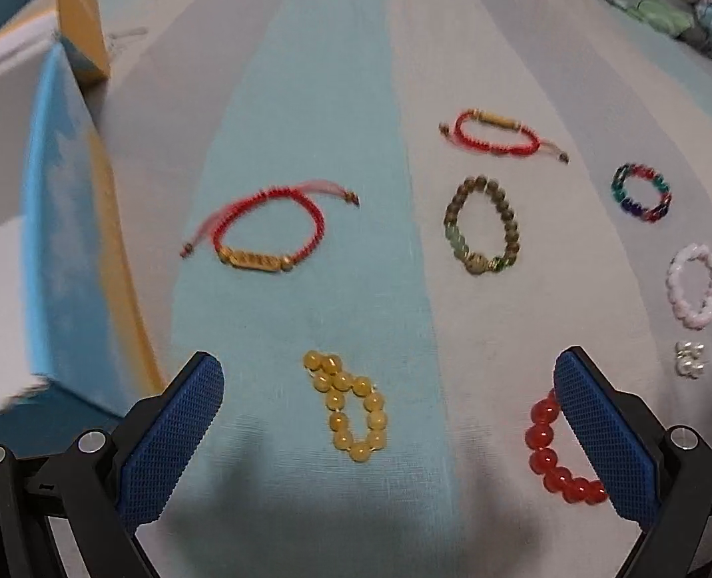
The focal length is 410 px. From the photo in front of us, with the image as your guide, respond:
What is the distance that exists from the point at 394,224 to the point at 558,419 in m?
0.152

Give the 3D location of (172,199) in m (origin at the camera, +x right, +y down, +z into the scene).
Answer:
(-0.128, -0.059, 0.260)

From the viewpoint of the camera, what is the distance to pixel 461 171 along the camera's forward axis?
27.6 cm

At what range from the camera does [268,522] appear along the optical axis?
0.173 m

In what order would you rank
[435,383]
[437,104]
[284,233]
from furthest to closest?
[437,104], [284,233], [435,383]

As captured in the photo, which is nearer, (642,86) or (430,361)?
(430,361)

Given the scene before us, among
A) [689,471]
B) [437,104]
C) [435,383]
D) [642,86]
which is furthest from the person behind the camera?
[642,86]

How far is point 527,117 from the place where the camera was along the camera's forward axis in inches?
12.52

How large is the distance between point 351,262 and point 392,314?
40 millimetres

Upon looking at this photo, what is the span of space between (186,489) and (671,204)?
0.408 m

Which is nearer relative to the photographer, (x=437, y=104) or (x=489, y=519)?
(x=489, y=519)

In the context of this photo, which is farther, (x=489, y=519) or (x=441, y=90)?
(x=441, y=90)

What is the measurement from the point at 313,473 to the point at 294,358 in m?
0.061

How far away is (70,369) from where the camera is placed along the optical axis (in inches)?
3.98

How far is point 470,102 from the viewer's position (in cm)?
32.4

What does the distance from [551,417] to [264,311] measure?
0.165 meters

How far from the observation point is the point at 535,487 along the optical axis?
0.588ft

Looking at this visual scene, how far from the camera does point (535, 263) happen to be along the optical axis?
0.791 ft

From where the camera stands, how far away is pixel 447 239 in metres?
0.246

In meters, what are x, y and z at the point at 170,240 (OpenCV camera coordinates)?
(-0.120, -0.029, 0.243)

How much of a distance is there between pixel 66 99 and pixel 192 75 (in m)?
0.200

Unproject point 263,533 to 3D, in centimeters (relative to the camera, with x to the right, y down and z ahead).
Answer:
(-4.6, 11.9, 17.0)

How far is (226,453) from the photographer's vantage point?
0.188m
